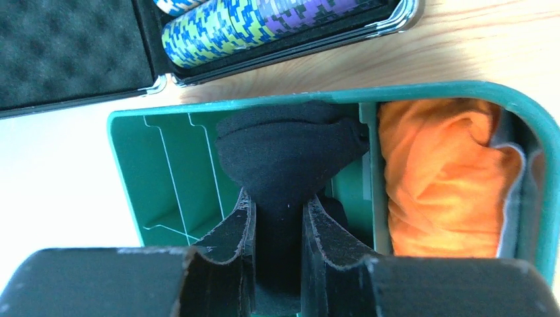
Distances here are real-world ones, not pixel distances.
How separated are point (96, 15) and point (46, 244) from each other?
29.8 cm

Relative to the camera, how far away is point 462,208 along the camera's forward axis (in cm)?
11.5

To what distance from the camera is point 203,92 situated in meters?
0.295

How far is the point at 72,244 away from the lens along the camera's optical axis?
0.382 metres

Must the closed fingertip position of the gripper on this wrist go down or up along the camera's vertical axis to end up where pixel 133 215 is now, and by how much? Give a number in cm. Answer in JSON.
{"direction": "down", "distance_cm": 3.6}

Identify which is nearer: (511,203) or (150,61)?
(511,203)

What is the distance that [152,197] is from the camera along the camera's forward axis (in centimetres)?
29.1

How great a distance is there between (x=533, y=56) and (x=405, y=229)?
0.353 ft

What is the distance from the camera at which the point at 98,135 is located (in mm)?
416

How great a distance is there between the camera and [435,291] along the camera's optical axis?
0.104ft

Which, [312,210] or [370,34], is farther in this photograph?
[370,34]

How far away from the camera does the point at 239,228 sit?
0.092 metres

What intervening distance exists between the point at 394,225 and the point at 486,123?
0.060 meters

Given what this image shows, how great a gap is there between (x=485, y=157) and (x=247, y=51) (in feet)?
0.553

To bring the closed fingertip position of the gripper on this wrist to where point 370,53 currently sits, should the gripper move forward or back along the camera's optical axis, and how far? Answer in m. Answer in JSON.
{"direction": "forward", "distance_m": 0.037}

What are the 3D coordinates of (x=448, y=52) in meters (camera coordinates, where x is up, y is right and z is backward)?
(0.062, 0.093, -0.161)

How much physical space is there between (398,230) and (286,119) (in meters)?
0.076

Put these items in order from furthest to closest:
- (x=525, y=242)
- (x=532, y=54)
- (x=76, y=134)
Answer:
1. (x=76, y=134)
2. (x=532, y=54)
3. (x=525, y=242)

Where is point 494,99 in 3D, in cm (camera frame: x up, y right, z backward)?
(1.9, 6.4, -8.7)

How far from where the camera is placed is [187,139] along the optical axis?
0.849 ft

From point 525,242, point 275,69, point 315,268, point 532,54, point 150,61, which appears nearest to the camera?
point 315,268

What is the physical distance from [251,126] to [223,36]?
0.351 feet

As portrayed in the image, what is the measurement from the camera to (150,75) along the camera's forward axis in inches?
10.49

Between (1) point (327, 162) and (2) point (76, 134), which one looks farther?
(2) point (76, 134)

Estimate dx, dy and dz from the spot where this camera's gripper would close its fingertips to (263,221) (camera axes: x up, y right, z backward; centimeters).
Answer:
(-0.7, -0.7, 3.4)

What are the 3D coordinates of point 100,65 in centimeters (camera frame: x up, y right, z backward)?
(8.5, -16.3, -24.9)

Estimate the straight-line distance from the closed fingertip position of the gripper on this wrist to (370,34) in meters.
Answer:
0.096
